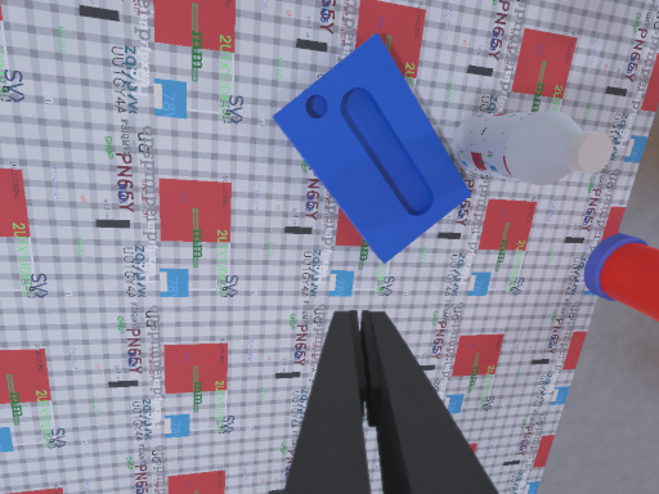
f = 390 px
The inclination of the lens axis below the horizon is 68°.
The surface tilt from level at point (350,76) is 0°.
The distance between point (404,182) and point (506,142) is 11.3 cm.
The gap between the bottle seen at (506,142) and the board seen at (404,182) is 1.0 cm.
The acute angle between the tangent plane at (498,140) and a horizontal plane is 90°.
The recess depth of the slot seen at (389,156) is 1.4 cm.
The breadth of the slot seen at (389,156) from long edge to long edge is 3.5 cm.
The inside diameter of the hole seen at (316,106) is 2.1 cm.
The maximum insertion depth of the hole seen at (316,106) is 1.3 cm.
